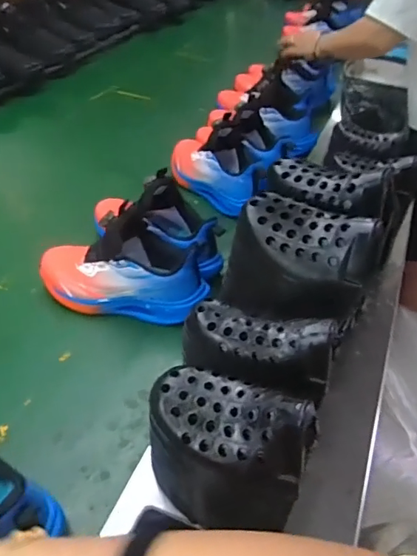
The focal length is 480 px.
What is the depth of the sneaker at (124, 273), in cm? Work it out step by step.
Edges: (40, 260), (209, 285)
Physical size across the view ≈ 25.1 cm
Apparent size = √((209 − 40)² + (285 − 260)²) = 171 px
Depth = focal length × physical size / apparent size = 480 × 25.1 / 171 = 70.5 cm
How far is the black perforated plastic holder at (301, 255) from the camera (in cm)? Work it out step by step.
Edges: (234, 233), (377, 271)
Physical size across the view ≈ 16.0 cm
Apparent size = √((377 − 234)² + (271 − 233)²) = 148 px
Depth = focal length × physical size / apparent size = 480 × 16.0 / 148 = 51.9 cm
